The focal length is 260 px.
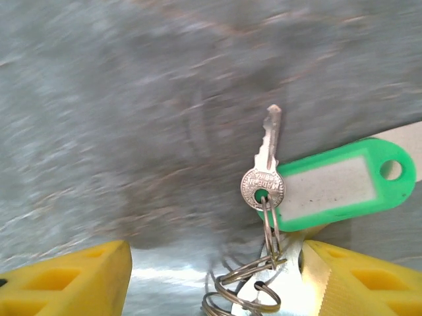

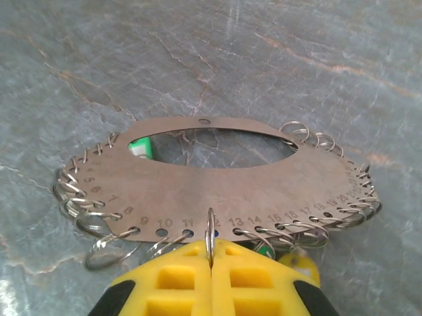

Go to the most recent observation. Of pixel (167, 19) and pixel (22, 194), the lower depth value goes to pixel (22, 194).
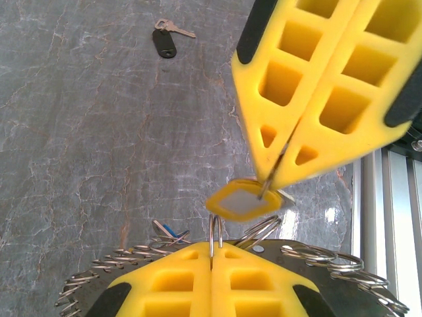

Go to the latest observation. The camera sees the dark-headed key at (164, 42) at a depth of 314 millimeters.
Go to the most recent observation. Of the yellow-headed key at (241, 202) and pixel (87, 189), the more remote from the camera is pixel (87, 189).
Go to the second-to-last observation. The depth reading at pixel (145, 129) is 163 millimeters.
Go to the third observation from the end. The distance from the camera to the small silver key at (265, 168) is 87 millimeters.
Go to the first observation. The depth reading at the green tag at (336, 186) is 86 millimeters.
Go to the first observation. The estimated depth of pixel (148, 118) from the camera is 89 millimeters.
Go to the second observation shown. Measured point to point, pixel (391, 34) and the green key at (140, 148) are 338 millimeters apart.
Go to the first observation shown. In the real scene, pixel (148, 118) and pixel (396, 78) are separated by 81 millimeters, point to point.
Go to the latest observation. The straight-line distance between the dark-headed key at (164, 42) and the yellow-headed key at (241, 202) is 281 millimeters.
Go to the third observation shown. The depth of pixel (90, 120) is 249 millimeters.
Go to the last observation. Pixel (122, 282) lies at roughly 64 millimeters from the camera.
